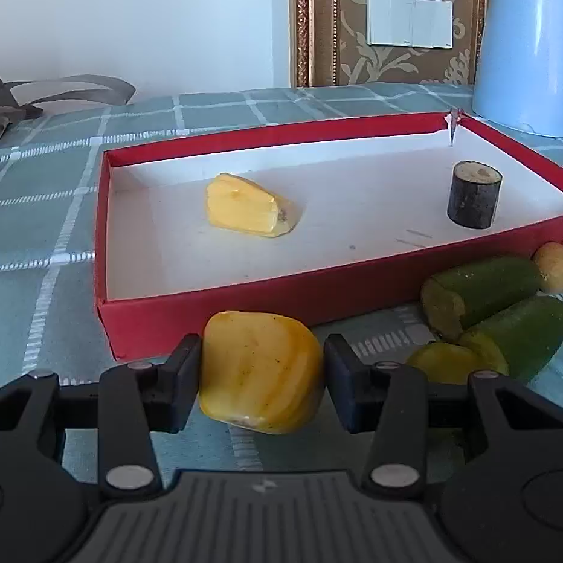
Prompt: From the camera's view, which side of the yellow wedge should I push, left or right, to slide it toward the light blue kettle?
Options: right | left
Response: left

Prompt: Suppose the frame gets spun around a half turn. Would the yellow wedge then be to the left or right of the light blue kettle?
Options: right | left
Response: right

Prompt: In an upside-down mirrored copy of this picture, flipped only top to bottom, which half holds the small round tan fruit near <555, 266>: right or left?
Options: left | right
Response: right

Prompt: Tallying items from right to left across the image, does the yellow fruit chunk get tallied before the small round tan fruit near <555, 266>?
Options: no | yes
Response: no

Prompt: Moving at the same steady speed straight from the camera, which could the gripper reach last, the small round tan fruit near <555, 266> or the light blue kettle?
Options: the light blue kettle | the small round tan fruit
Response: the light blue kettle

